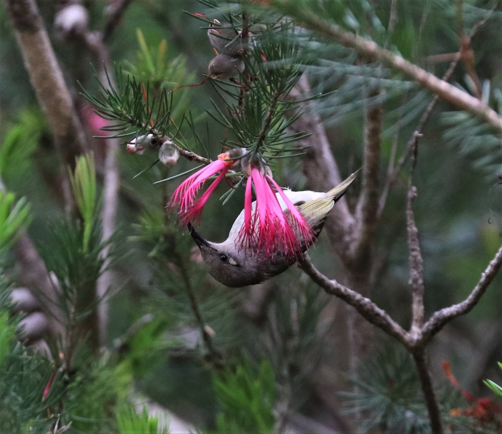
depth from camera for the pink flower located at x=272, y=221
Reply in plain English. Along the camera's viewing axis, the pink flower located at x=272, y=221 is 45.6 centimetres out.
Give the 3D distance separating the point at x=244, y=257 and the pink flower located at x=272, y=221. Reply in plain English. The direct distance between the point at x=244, y=257 and the pink flower located at x=272, y=221 works out to 4.9 centimetres.
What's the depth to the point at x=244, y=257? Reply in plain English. The distance from the camera to the point at x=244, y=257 is 49.7 centimetres.
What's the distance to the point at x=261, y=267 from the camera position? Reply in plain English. Looking through the camera, the point at x=261, y=267 is about 49.7 centimetres away.
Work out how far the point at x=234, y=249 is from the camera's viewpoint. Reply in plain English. The range from the camera to the point at x=234, y=249 is 49.9 centimetres.
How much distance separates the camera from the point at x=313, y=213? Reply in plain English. The scene depth at the point at x=313, y=213 is 51.6 centimetres.
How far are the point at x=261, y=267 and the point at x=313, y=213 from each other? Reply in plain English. Straight-line distance, the point at x=261, y=267 to the point at x=313, y=213: 5.1 centimetres.
